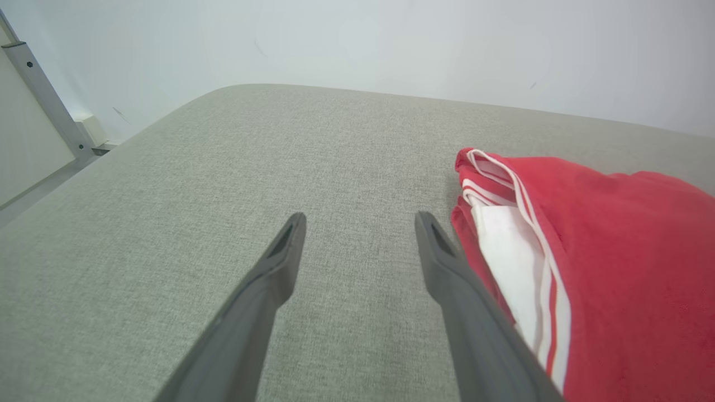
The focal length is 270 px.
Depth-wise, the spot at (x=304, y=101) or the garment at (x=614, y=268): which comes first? The garment at (x=614, y=268)
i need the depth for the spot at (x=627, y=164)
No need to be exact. Approximately 11 inches
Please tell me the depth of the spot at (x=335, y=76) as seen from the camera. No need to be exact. Approximately 24 inches
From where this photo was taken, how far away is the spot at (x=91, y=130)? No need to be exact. Approximately 29 inches
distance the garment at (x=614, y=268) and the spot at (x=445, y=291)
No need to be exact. Approximately 6 inches
